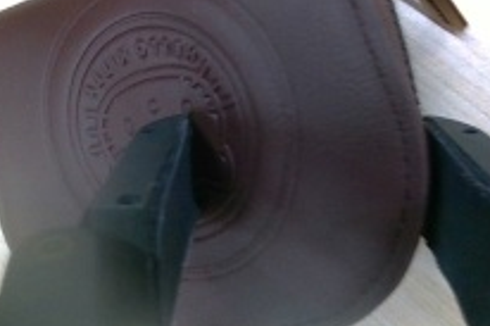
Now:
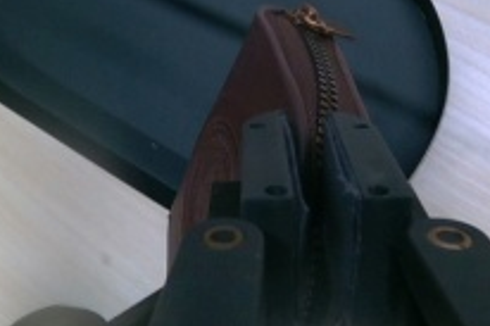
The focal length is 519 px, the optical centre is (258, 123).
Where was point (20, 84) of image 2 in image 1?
out of view
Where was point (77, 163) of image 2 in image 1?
out of view
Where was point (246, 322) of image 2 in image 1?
on the gripper
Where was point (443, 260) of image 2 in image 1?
on the gripper
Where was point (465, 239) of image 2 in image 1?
on the gripper
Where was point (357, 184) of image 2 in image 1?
on the gripper
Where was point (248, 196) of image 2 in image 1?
on the gripper
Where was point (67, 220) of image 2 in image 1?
out of view
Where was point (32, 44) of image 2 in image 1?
out of view
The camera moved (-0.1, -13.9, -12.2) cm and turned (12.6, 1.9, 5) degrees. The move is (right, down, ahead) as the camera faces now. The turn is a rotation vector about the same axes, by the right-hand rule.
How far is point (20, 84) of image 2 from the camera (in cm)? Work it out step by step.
Same point in image 1: out of view, so can't triangulate
Depth by eye: about 30.0 cm
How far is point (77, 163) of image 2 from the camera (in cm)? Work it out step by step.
Same point in image 1: out of view, so can't triangulate
Depth by eye: about 28.9 cm
